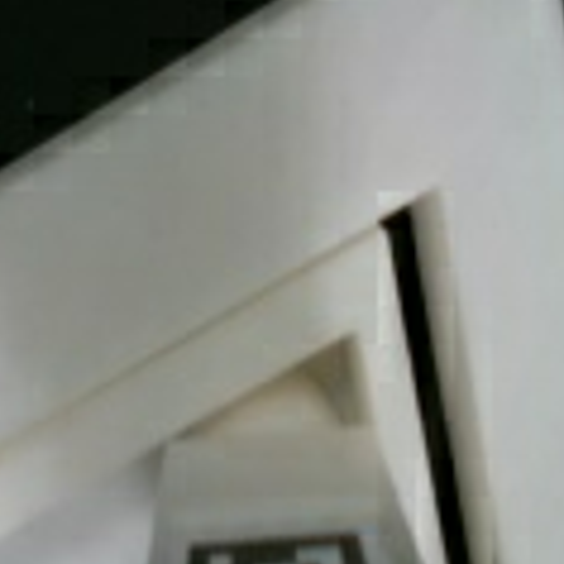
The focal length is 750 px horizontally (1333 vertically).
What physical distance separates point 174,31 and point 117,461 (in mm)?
45

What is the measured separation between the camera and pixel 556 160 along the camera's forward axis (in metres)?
0.109

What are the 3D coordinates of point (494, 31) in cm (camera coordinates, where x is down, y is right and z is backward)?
(-2.0, 2.9, -10.7)

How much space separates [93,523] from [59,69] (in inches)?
1.86

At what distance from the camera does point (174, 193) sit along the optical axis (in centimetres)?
10.7

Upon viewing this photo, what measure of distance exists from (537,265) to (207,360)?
4.8cm

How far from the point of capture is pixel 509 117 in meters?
0.108

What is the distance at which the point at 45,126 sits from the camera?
5.18 inches

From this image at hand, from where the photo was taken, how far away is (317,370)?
0.359 ft

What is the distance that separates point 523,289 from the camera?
4.37 inches

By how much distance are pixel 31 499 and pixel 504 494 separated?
7.0cm

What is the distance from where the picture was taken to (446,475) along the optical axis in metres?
0.123

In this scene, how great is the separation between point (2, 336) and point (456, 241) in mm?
66

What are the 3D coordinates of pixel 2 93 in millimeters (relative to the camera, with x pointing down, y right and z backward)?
(-19, -49, -130)

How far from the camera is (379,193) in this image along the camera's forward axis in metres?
0.109

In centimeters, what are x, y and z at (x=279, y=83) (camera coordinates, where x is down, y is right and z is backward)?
(-1.6, 0.0, -10.6)

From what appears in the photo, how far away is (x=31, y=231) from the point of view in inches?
4.16
